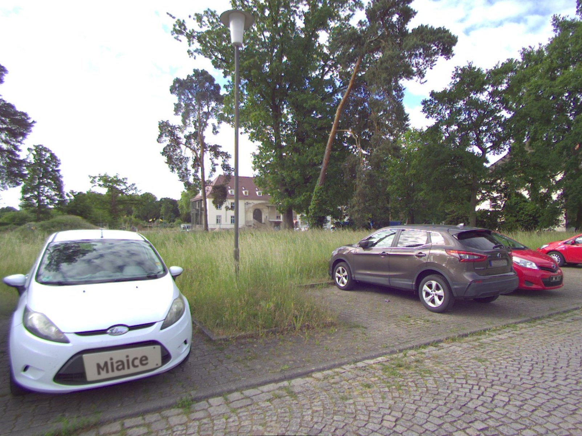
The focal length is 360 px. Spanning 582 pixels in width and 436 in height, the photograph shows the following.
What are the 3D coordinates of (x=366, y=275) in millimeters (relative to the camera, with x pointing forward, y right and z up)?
(8139, 1714, -1251)

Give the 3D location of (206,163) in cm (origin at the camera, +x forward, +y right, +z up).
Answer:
(4784, -1129, 702)

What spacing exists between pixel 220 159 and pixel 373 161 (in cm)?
2428

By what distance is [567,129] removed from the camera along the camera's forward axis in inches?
1495

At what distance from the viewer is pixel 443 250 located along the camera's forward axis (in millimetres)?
6615

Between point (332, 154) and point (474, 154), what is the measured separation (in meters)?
14.5

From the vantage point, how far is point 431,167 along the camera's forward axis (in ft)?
122

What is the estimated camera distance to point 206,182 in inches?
1844

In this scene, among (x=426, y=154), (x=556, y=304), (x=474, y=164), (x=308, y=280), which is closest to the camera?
(x=556, y=304)

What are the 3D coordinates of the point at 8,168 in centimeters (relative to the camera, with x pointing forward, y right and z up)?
(3772, -2996, 508)

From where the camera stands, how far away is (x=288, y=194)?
35418 millimetres

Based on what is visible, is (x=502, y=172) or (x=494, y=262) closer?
(x=494, y=262)

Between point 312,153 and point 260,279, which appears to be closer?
point 260,279

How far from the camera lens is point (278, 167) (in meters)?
35.5

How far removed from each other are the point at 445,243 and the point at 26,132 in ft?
147

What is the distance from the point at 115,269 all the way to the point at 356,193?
84.2 ft

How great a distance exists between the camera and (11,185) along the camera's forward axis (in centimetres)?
3993

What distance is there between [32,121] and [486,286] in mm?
45838

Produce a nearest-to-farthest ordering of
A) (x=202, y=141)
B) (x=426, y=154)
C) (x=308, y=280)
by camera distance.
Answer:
(x=308, y=280)
(x=426, y=154)
(x=202, y=141)

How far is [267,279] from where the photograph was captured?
6.81 meters

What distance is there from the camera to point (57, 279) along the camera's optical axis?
4.91m

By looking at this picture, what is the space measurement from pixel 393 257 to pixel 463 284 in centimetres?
154

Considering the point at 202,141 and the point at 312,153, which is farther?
the point at 202,141
